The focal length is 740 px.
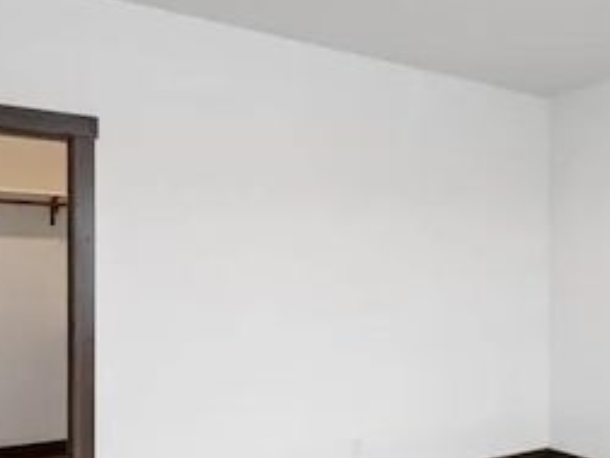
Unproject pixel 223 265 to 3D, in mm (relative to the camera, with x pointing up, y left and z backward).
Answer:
(-206, 408, -4156)

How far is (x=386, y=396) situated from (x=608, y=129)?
235cm

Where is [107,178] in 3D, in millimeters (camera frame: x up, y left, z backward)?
(239, 934, -3934)

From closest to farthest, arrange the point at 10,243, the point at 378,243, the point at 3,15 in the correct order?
the point at 3,15, the point at 378,243, the point at 10,243

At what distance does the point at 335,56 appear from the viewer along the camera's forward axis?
15.1 ft

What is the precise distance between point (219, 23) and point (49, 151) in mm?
2684

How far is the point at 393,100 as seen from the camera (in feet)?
15.7

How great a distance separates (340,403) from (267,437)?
0.49m

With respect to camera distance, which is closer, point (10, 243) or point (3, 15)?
point (3, 15)

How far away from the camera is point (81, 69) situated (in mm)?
3934

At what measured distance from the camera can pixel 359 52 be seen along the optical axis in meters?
4.62

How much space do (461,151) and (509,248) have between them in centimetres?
78

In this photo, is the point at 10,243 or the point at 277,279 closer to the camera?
the point at 277,279

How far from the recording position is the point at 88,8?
3.96 metres

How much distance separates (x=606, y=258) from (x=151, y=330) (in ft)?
9.63

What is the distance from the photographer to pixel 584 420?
486 centimetres

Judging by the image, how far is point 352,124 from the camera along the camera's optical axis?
462cm

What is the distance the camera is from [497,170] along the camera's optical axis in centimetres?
515

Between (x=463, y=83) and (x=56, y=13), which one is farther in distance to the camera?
(x=463, y=83)

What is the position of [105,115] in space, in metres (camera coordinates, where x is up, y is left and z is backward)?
(0.55, 0.94, -3.96)

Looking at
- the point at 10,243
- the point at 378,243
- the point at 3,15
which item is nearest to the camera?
the point at 3,15

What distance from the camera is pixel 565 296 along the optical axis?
5.10 meters

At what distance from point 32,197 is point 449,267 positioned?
129 inches
